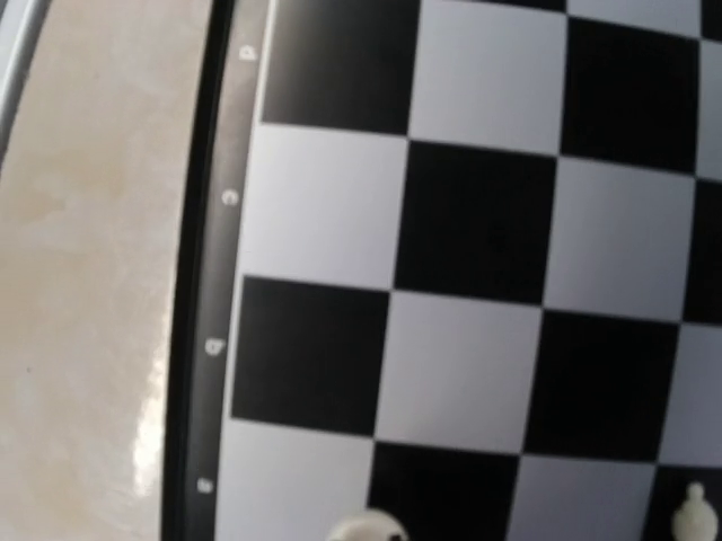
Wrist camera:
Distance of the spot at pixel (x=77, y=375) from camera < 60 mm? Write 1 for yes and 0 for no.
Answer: 0
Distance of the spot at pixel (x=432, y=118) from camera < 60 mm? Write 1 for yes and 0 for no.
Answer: 0
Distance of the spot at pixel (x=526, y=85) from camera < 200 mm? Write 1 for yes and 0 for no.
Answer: 1
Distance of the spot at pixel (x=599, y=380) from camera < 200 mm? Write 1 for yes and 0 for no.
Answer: 1
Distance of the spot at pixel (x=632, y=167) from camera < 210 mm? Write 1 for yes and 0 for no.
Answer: 1
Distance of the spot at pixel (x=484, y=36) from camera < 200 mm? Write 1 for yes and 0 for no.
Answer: 1
